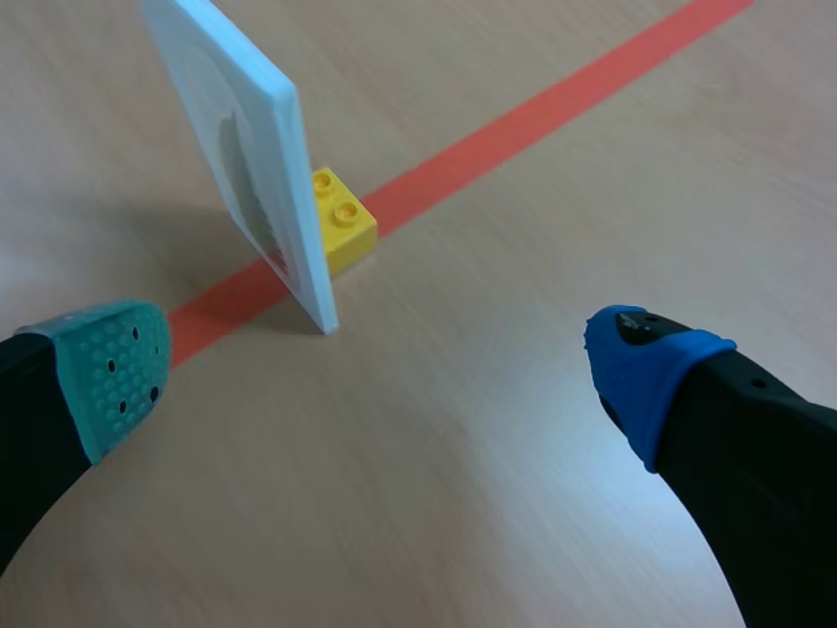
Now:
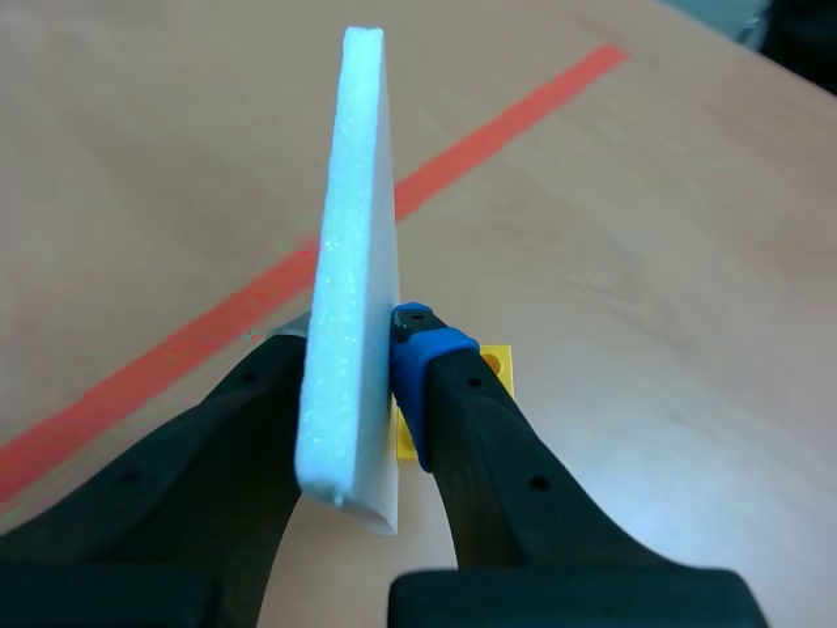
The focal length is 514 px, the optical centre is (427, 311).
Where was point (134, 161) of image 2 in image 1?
[310, 18]
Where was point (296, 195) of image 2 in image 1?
[481, 66]
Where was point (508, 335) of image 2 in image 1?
[715, 240]
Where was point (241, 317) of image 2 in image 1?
[426, 191]
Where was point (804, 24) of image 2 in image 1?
out of view
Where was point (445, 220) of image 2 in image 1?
[646, 107]
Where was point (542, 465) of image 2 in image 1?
on the gripper
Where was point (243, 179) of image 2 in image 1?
[425, 45]
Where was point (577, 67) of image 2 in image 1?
out of view
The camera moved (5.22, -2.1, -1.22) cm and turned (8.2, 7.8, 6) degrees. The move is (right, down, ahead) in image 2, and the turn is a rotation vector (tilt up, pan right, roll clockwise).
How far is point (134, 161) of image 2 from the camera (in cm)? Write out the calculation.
Match in image 1: (310, 18)
Lens distortion: small
Without the rotation = (310, 18) rotated by (-8.2, -7.8, -6) degrees = (218, 115)
Disparity in x = 218 − 134 = 84 px
Pixels from centre = 218 − 427 = -209 px
Depth = (focal length × move right − pixels from centre × move ahead) ÷ disparity = (514 × 5.22 − (-209) × (-1.22)) ÷ 84 = (2683.08 − 254.98) ÷ 84 = 2428.1 ÷ 84 = 28.9 cm
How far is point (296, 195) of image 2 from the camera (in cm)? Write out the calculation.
Match in image 1: (481, 66)
Lens distortion: small
Without the rotation = (481, 66) rotated by (-8.2, -7.8, -6) degrees = (389, 151)
Disparity in x = 389 − 296 = 93 px
Pixels from centre = 389 − 427 = -38 px
Depth = (focal length × move right − pixels from centre × move ahead) ÷ disparity = (514 × 5.22 − (-38) × (-1.22)) ÷ 93 = (2683.08 − 46.36) ÷ 93 = 2636.72 ÷ 93 = 28.4 cm
